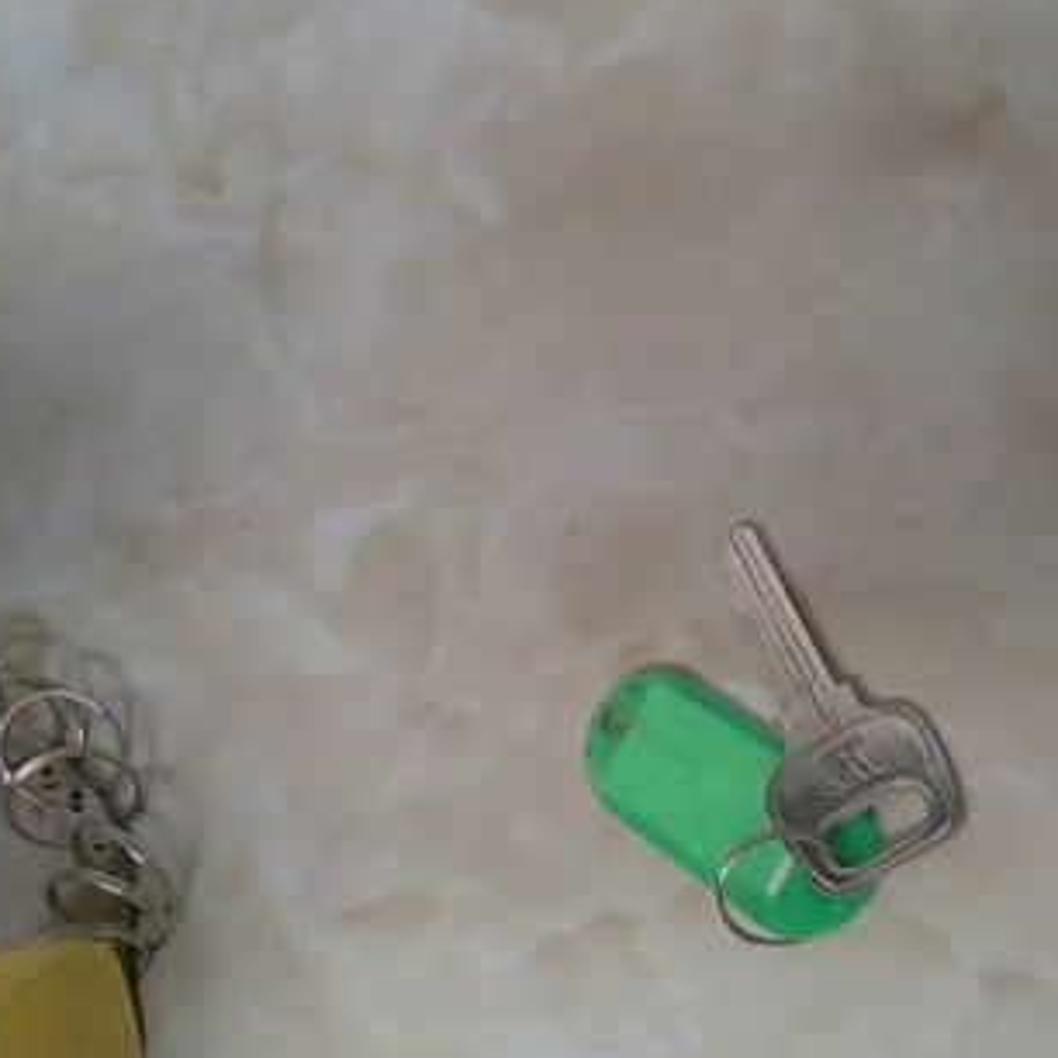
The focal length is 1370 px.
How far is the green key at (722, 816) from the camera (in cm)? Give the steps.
Physical size ~ 2.3 cm
Edges: (683, 866), (780, 744)
Apparent size = sqrt((780 - 683)**2 + (866 - 744)**2) = 156 px
Distance = focal length * physical size / apparent size = 1370 * 2.3 / 156 = 20.2 cm
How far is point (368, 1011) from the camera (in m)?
0.219
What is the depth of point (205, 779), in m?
0.242
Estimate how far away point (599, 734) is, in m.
0.203
